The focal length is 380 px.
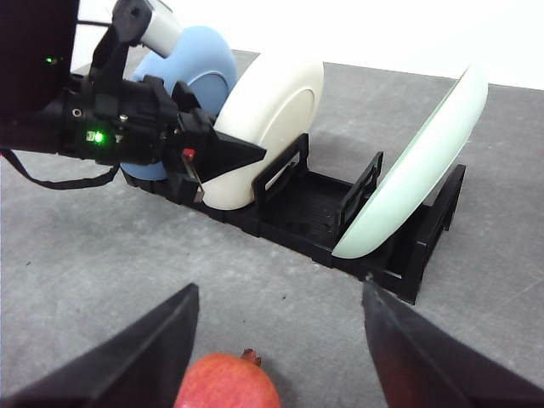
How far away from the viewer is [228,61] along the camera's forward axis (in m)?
0.441

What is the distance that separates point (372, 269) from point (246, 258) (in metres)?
0.132

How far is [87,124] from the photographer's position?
0.278m

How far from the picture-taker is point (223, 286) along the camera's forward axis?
1.263ft

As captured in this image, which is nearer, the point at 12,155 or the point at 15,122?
the point at 15,122

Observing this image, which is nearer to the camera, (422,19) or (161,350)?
(161,350)

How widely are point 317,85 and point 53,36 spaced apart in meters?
0.235

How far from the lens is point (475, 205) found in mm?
434

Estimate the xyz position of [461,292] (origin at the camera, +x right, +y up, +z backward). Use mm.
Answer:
(166, -82, -352)

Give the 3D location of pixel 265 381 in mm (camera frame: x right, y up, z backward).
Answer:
(-9, -118, -255)

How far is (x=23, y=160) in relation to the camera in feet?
1.990

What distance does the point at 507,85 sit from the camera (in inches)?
24.63

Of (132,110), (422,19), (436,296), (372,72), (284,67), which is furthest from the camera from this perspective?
(372,72)

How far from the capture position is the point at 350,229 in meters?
0.281

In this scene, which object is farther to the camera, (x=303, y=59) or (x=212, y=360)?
(x=303, y=59)

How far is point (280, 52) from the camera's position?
33.1 centimetres

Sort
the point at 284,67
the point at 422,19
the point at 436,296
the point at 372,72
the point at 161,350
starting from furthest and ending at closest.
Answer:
the point at 372,72, the point at 422,19, the point at 436,296, the point at 284,67, the point at 161,350

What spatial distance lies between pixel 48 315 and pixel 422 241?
1.167 feet

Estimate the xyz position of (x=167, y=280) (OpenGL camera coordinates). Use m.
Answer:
(-0.115, -0.080, -0.398)

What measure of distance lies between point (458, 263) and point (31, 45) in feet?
1.268

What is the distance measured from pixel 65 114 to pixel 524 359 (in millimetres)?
390

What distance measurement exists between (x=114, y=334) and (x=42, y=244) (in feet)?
0.588

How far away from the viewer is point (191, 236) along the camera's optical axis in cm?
44.1
